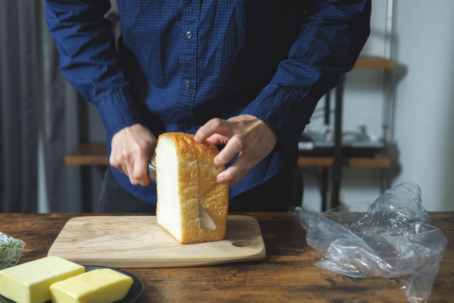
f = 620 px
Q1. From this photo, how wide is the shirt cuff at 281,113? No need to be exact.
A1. Approximately 4 inches

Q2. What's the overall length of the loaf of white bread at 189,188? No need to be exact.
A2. Approximately 7 inches

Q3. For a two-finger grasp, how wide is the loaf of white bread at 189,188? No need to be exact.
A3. Approximately 4 inches

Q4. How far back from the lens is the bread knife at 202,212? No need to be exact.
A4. Approximately 39 inches

